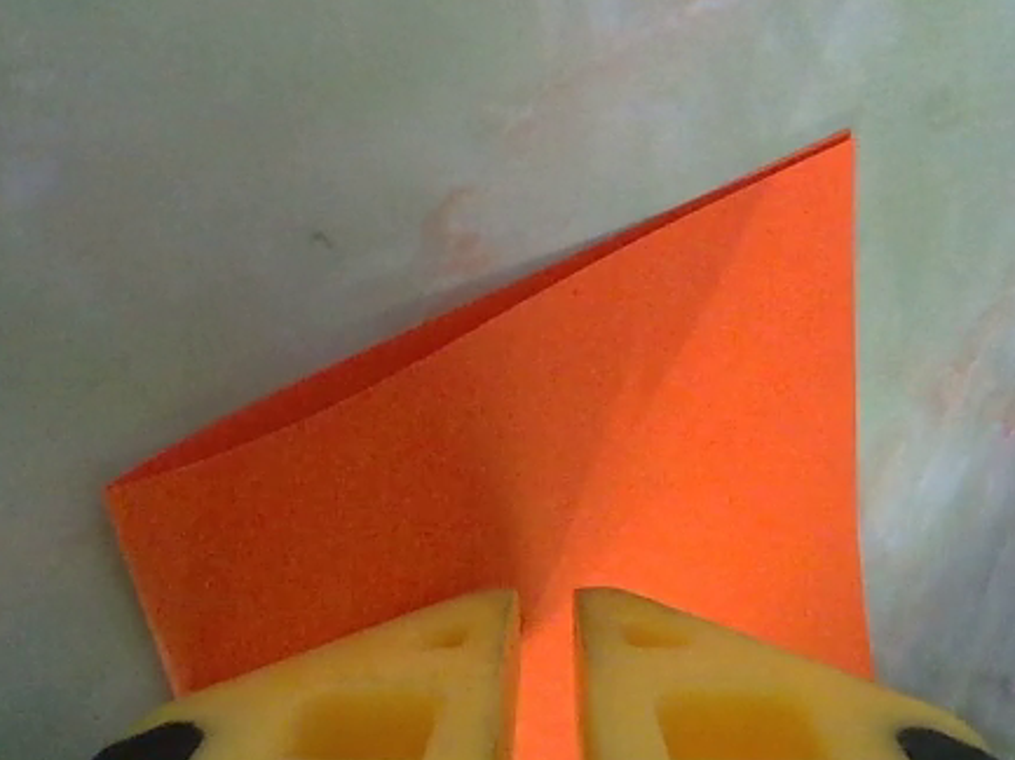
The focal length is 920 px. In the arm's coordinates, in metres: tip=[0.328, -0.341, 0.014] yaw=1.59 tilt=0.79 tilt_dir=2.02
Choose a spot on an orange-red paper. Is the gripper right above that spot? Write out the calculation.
Orange-red paper: pixel (629, 418)
Where the gripper would land: (538, 573)
Error right in the image ≈ 0.012 m
Error up in the image ≈ 0.014 m
Image right, in the arm's axes = (cos(yaw), sin(yaw)) = (cos(1.59), sin(1.59)) = (-0.019, 1.000)
Image up, in the arm's axes = (-sin(yaw), cos(yaw)) = (-1.000, -0.019)
Move = error right · image right + error up · image up = 0.012 · (-0.019, 1.000) + 0.014 · (-1.000, -0.019) = (-0.014, 0.012) m
Goal = tip + move = (0.328, -0.341) + (-0.014, 0.012) = (0.314, -0.329) m
Distance to move = √((-0.014)² + 0.012²) = 0.018 m
Lined up (within 0.02 m)? 0.018 < 0.02, so yes
